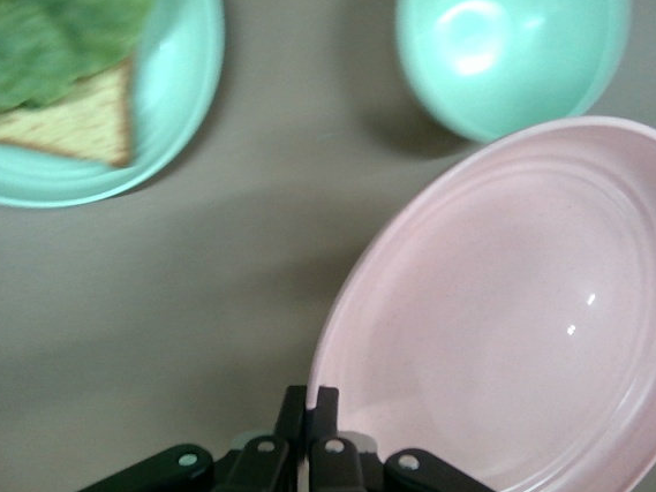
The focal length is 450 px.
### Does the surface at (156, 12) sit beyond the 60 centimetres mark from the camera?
No

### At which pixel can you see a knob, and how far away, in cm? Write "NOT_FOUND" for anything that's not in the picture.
NOT_FOUND

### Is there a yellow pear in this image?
No

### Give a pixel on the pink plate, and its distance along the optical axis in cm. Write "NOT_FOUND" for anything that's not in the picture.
(521, 323), 18.8 centimetres

